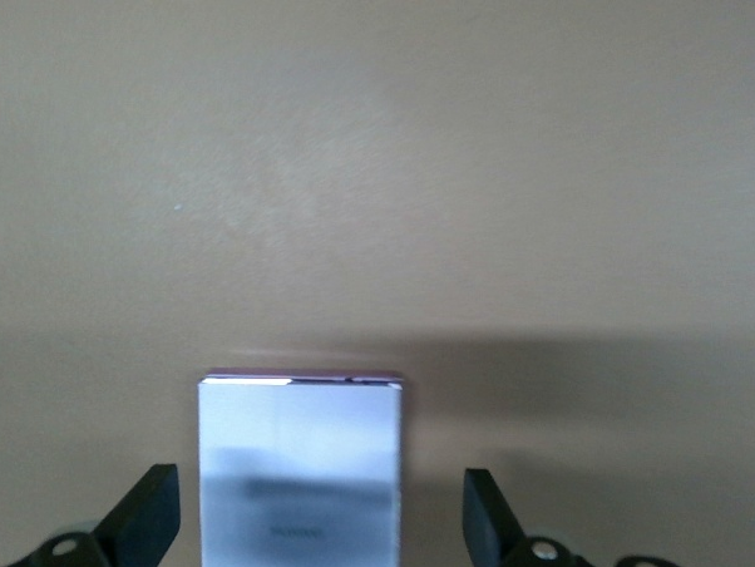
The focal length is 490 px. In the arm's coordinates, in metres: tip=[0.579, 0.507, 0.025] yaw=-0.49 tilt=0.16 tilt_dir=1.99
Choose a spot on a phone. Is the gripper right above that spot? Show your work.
Phone: pixel (300, 483)
Where the gripper would land: (334, 462)
Offset right in the picture ≈ -0.013 m
Offset up in the picture ≈ -0.008 m
Picture right, in the arm's axes = (cos(yaw), sin(yaw)) = (cos(-0.49), sin(-0.49)) = (0.882, -0.471)
Picture up, in the arm's axes = (-sin(yaw), cos(yaw)) = (0.471, 0.882)
Move = offset right * picture right + offset up * picture up = -0.013 * (0.882, -0.471) + (-0.008) * (0.471, 0.882) = (-0.015, -0.001) m
Goal = tip + move = (0.579, 0.507) + (-0.015, -0.001) = (0.564, 0.506) m
Distance to move = sqrt((-0.015)^2 + (-0.001)^2) = 0.015 m
Lined up (within 0.02 m)? 0.015 < 0.02, so yes
